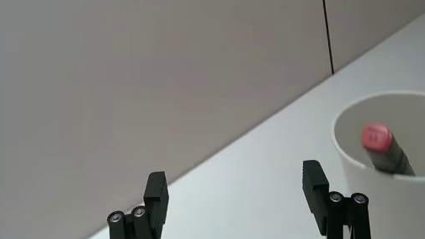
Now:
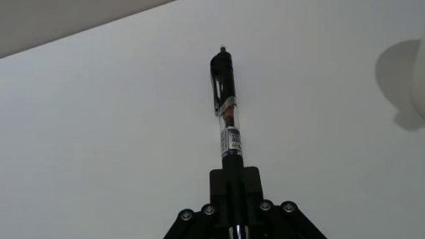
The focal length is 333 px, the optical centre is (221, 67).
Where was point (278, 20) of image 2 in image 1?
[248, 193]
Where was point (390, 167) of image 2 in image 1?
out of view
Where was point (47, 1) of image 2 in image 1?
[54, 228]
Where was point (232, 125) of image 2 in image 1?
out of view
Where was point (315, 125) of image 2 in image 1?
out of view
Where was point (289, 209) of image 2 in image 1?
on the gripper
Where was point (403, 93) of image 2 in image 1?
out of view
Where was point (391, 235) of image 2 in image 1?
out of view
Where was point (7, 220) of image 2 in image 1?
out of view
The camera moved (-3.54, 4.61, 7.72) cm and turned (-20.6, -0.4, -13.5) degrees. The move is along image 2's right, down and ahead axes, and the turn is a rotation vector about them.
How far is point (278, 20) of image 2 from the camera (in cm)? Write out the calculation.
In image 1: (248, 193)
Lens distortion: small
Corrected for the turn = (248, 193) rotated by (20.6, 0.4, 13.5) degrees = (234, 72)
Parallax in y = 72 - 20 = 52 px
Pixels from centre = 72 - 67 = 5 px
Depth = (focal length × move down - pixels from centre × move ahead) / parallax = (333 × 4.61 - 5 × 7.72) / 52 = (1535.13 - 38.6) / 52 = 1496.53 / 52 = 28.8 cm
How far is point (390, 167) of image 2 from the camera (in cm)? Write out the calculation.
In image 1: out of view, so can't triangulate
Depth by eye ≈ 18.7 cm
